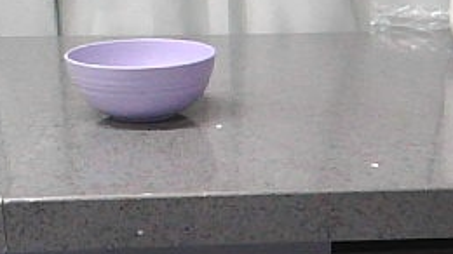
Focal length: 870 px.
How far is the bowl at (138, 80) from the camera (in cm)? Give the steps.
Physical size ≈ 11.5 cm
Endpoints: (72, 80), (208, 80)
Size in the image = 208 - 72 = 136 px
Distance from the camera = focal length × physical size / size in the image = 870 × 11.5 / 136 = 73.6 cm
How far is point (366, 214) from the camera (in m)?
0.605
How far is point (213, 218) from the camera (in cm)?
59.8
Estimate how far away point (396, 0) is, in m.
1.236
